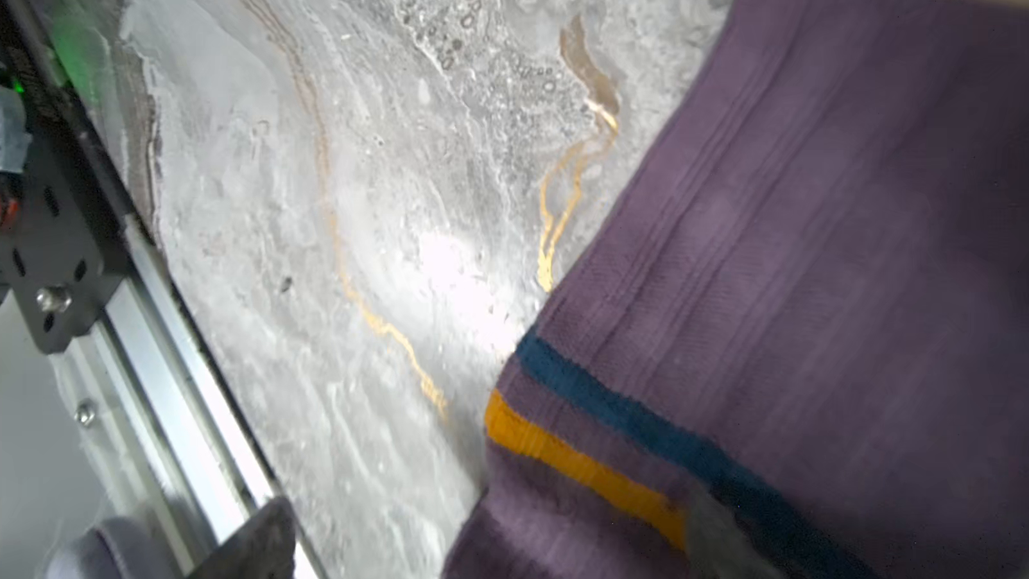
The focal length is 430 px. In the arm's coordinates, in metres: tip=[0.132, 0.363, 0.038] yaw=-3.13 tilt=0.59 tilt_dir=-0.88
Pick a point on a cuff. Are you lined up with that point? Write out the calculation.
Cuff: pixel (565, 555)
Where the gripper would land: (520, 480)
Gap right in the image ≈ 0.012 m
Gap up in the image ≈ -0.017 m
Image right, in the arm's axes = (cos(yaw), sin(yaw)) = (cos(-3.13), sin(-3.13)) = (-1.000, -0.012)
Image up, in the arm's axes = (-sin(yaw), cos(yaw)) = (0.012, -1.000)
Move = gap right × image right + gap up × image up = 0.012 × (-1.000, -0.012) + (-0.017) × (0.012, -1.000) = (-0.012, 0.017) m
Goal = tip + move = (0.132, 0.363) + (-0.012, 0.017) = (0.120, 0.380) m
Length of the move = √((-0.012)² + 0.017²) = 0.021 m
Lined up (within 0.02 m)? 0.021 ≥ 0.02, so no
